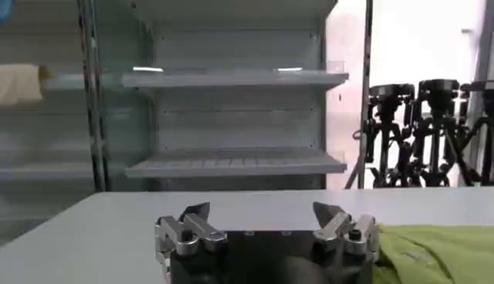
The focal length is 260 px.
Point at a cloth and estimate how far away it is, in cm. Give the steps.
Location: (21, 76)
Edge pixels: (24, 64), (24, 103)
Span in the image = 103 - 64 = 39 px
Physical span ≈ 14.8 cm
Depth = focal length × physical span / span in the image = 260 × 14.8 / 39 = 98.7 cm
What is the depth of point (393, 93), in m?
1.097
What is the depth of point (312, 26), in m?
1.361
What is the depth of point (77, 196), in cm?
139.0
